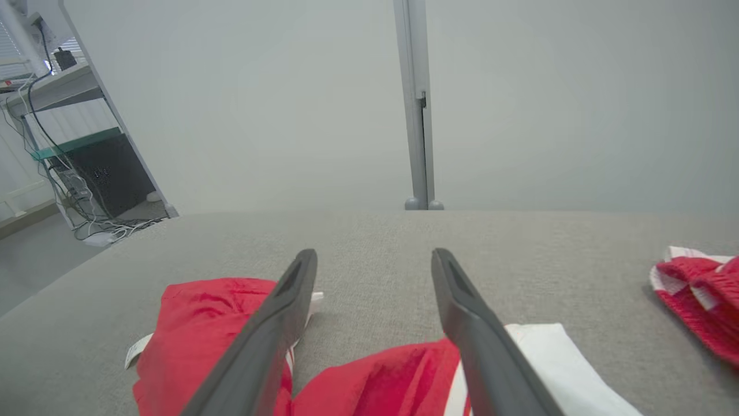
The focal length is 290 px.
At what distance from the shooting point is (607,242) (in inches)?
11.92

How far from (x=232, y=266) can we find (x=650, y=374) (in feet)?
1.37

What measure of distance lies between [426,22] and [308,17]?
264 millimetres

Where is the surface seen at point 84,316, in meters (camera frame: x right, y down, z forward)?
(-0.353, 0.106, 0.339)

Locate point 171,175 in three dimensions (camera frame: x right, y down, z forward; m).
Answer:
(-0.719, -0.202, 1.028)

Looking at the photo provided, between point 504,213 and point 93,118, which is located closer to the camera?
point 504,213

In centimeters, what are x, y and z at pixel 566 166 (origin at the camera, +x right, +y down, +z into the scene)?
(42.4, -14.0, 60.1)

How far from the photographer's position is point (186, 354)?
0.17 m

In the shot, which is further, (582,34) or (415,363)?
(582,34)

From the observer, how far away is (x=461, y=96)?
0.60m

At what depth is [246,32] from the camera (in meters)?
0.68

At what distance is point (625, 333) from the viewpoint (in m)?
0.20

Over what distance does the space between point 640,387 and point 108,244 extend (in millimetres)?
2083

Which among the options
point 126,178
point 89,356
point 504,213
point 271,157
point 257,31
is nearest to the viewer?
point 89,356

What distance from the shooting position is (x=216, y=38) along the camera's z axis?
0.71 metres

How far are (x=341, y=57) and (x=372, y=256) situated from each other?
1.735 ft

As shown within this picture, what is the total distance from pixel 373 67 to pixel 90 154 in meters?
2.08

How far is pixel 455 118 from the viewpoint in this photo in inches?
24.55

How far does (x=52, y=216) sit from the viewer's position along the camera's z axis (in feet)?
7.41

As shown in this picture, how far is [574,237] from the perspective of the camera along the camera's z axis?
32.1cm

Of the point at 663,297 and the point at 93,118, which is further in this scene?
the point at 93,118

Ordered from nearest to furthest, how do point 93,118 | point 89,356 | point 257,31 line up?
point 89,356
point 257,31
point 93,118

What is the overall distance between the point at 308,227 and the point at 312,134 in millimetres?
414
